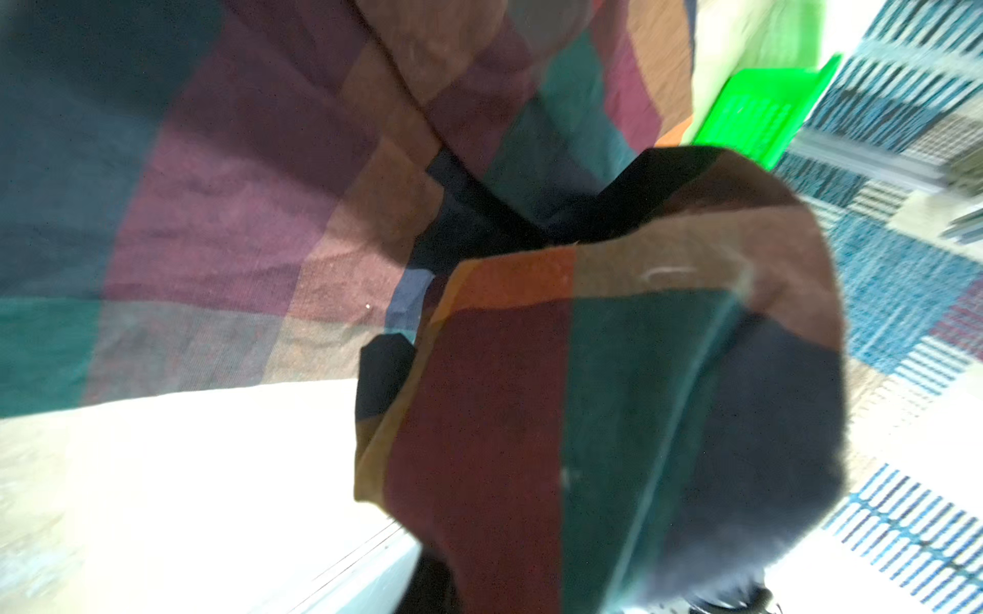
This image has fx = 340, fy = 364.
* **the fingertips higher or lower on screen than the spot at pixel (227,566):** higher
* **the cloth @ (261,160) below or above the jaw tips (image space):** above
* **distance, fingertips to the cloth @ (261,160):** 0.104 m
